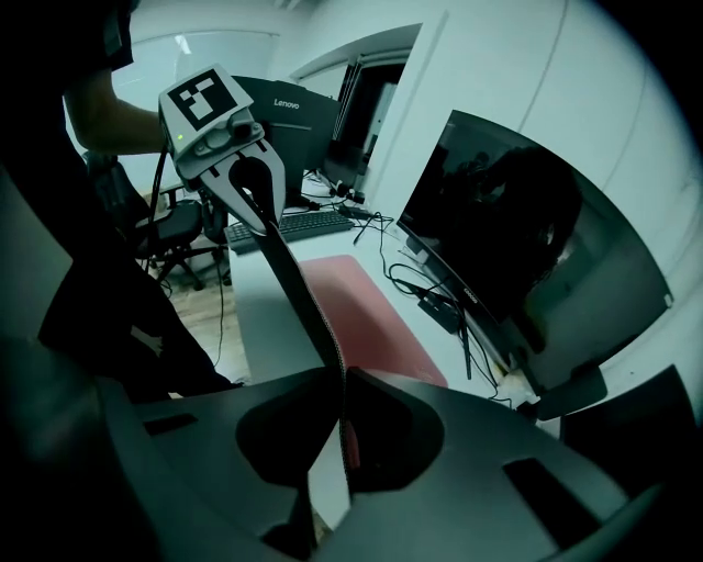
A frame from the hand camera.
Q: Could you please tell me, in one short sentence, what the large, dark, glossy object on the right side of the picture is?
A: It is a large monitor with a dark screen.
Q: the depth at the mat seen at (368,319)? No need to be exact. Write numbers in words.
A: Thirty-six centimetres.
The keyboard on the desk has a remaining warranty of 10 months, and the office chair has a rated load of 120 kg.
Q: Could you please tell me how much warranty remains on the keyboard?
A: 10 months
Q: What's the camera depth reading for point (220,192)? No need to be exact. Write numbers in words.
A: Fourteen centimetres.
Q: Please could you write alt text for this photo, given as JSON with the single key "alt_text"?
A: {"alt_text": "Fisheye view from a gripper at a white desk, with a second gripper bearing a black-and-white marker, a pink mat, a keyboard and monitors."}
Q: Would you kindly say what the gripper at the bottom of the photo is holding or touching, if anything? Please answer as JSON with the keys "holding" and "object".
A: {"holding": true, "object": "a thin, dark, flexible sheet or strip with a stitched-looking edge"}
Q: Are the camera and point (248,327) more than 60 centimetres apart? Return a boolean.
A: False
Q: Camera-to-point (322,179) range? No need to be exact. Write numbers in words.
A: One hundred two centimetres.
